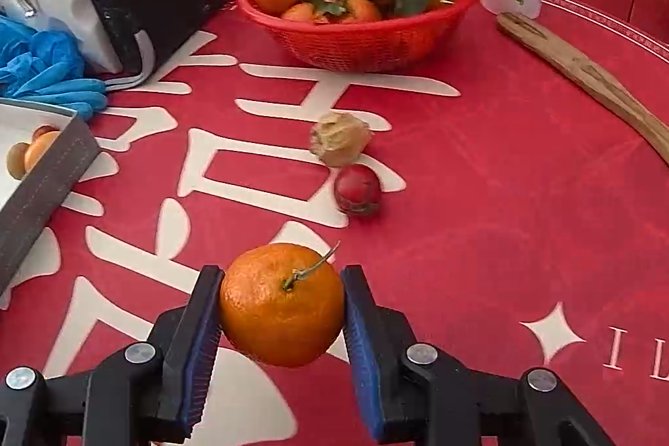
Question: Which way does the box @ (49, 184) travel if it's shoved inward, toward the photo's middle, right or left?
Answer: right

Question: In OpenGL-style texture coordinates with v = 0 at the bottom of the image, which has the smaller v, the stalk @ (297, 275) or the red fruit @ (357, 189)?
Answer: the stalk

